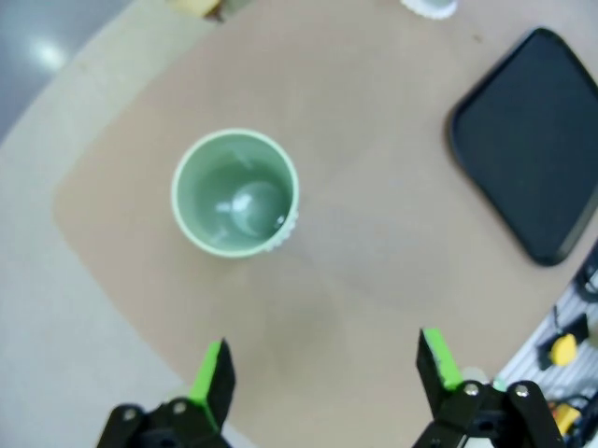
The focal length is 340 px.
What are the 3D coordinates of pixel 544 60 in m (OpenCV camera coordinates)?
(0.381, -0.266, 0.384)

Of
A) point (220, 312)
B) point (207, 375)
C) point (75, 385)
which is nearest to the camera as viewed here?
point (207, 375)

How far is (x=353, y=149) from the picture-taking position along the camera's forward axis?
383mm

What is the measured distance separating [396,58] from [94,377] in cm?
152.8

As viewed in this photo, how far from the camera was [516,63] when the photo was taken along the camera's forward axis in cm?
38.3

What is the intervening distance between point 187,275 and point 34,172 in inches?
56.56

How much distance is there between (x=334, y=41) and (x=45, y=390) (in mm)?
1795

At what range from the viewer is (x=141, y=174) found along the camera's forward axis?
1.256 feet

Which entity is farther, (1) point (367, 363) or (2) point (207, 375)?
(1) point (367, 363)

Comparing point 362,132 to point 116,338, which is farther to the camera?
point 116,338

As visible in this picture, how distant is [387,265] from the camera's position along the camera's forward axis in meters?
0.38

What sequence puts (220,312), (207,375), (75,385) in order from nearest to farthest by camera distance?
1. (207,375)
2. (220,312)
3. (75,385)

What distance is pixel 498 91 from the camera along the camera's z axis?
1.257ft

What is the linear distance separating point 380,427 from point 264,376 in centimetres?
16.8

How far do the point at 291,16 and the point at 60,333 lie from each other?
149.1 centimetres

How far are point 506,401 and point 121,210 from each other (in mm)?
423

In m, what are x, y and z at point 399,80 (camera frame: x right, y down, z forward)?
(0.123, -0.186, 0.384)

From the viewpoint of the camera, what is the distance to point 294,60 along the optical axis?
38.4 centimetres

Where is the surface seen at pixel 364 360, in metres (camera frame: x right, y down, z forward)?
(0.077, 0.156, 0.382)

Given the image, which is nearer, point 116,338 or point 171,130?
point 171,130

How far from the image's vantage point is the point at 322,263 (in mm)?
383

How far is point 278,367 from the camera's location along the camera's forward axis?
0.38 m

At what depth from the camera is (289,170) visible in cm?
22.4
